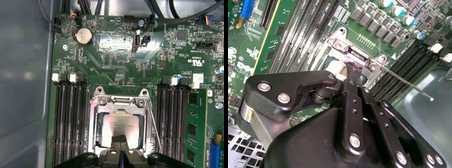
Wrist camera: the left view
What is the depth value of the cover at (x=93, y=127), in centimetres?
17.0
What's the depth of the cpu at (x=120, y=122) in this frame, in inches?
6.4
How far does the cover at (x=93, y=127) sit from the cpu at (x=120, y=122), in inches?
1.3
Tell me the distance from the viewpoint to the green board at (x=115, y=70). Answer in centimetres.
17.4
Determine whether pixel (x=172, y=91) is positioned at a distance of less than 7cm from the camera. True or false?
false
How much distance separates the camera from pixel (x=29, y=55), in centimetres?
13.5
